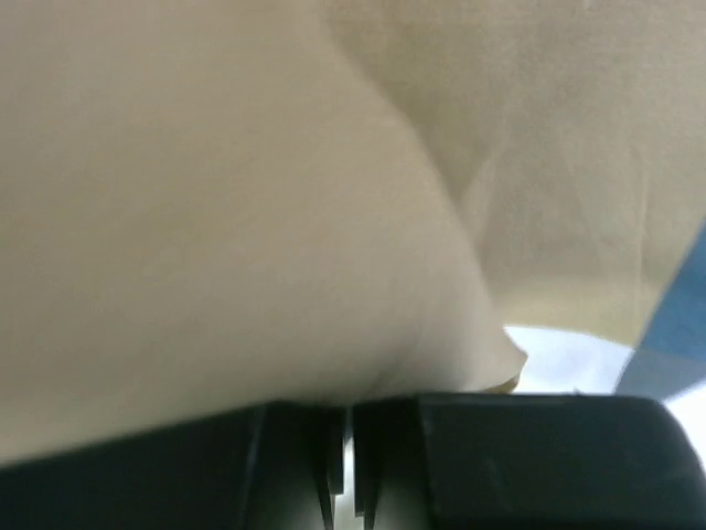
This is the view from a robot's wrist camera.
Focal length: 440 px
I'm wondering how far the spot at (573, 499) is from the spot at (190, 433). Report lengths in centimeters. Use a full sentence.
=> A straight line from the spot at (190, 433) to the spot at (573, 499) would be 2.7 centimeters long.
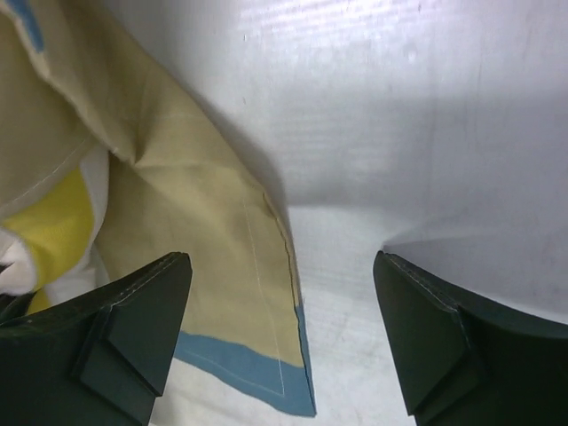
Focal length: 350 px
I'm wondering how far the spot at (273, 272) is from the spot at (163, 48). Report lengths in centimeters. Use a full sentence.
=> A straight line from the spot at (163, 48) to the spot at (273, 272) would be 11.6 centimeters long.
